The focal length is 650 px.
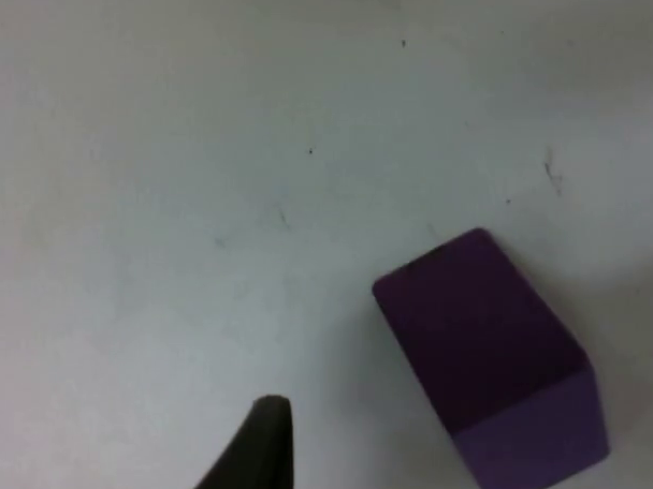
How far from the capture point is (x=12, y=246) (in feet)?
0.50

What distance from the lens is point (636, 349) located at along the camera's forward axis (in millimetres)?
148

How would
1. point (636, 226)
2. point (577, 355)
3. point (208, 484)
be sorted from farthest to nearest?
point (636, 226) > point (577, 355) > point (208, 484)

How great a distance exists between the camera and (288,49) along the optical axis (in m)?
0.15

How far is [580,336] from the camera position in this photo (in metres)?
0.15

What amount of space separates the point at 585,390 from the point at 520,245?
37mm

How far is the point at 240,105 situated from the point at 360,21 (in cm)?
3.3

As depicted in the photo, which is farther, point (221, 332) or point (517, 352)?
point (221, 332)

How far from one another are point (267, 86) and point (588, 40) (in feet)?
0.24

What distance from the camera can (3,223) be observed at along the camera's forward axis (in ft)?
0.50

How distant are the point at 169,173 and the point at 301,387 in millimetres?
58

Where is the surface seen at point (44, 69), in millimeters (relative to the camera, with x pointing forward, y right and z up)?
(152, -65, 40)

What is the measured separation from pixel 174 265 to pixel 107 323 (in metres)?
0.02

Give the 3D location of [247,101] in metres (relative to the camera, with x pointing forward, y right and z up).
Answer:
(0.151, -0.018, 0.033)

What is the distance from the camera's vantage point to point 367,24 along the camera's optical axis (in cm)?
15.1

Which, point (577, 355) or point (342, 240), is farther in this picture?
point (342, 240)

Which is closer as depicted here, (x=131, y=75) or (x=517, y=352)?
(x=517, y=352)

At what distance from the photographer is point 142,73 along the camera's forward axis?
15.2 cm

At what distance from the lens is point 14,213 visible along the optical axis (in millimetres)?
152

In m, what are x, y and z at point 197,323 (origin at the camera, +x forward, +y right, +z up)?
(0.151, -0.030, -0.018)

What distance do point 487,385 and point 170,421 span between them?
0.07 metres

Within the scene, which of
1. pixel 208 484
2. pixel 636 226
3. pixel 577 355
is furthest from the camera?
pixel 636 226

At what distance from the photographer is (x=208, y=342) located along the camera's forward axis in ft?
0.49
